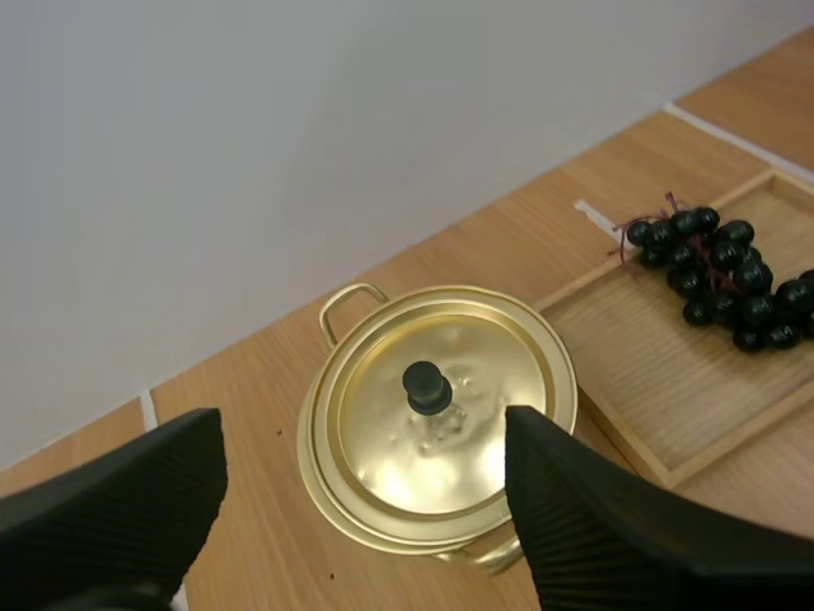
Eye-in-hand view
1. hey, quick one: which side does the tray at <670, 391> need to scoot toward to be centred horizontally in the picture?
Left.
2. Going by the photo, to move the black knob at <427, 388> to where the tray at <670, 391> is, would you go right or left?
Right.
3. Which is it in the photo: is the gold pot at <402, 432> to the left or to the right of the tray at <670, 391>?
Left.
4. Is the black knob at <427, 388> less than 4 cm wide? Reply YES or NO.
YES.
